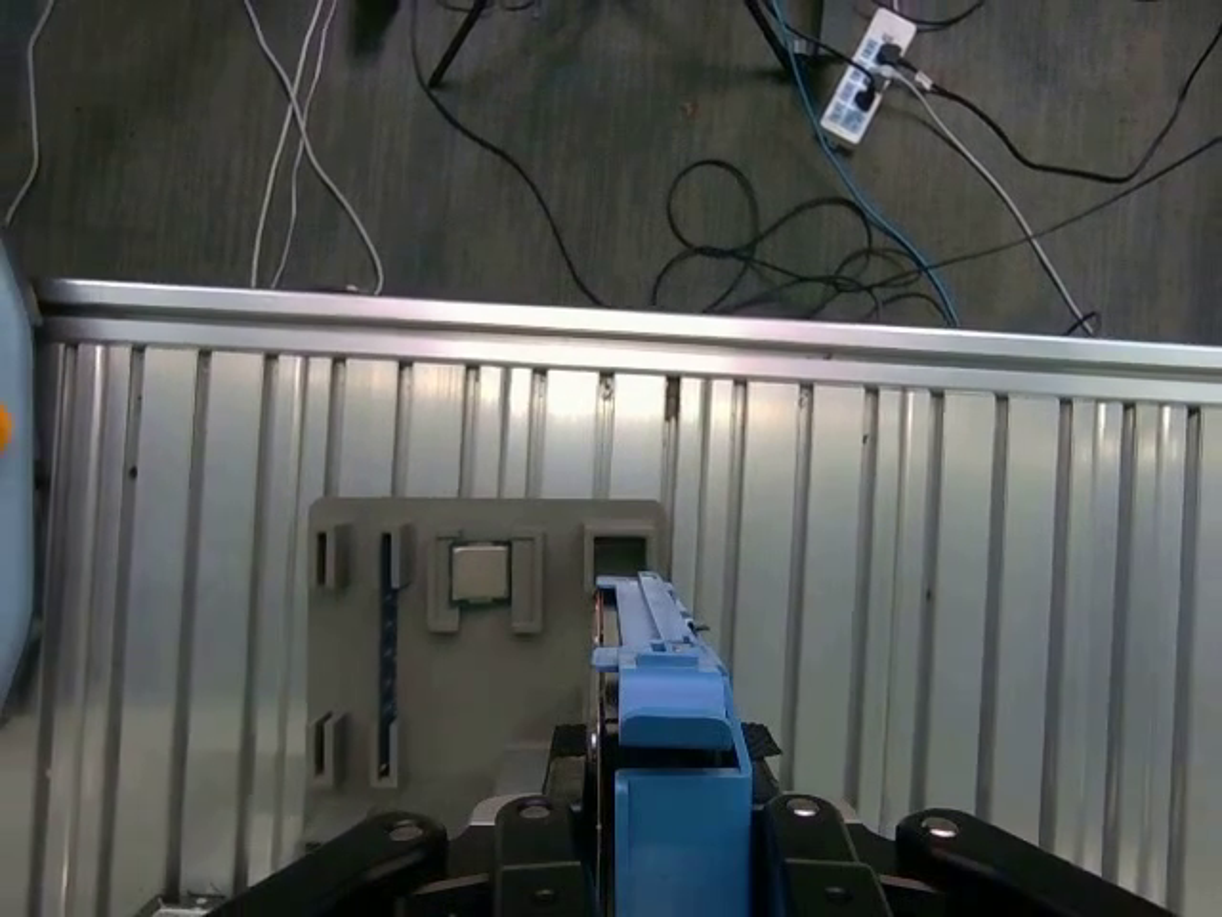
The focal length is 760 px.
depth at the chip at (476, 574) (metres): 0.43
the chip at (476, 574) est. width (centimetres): 3
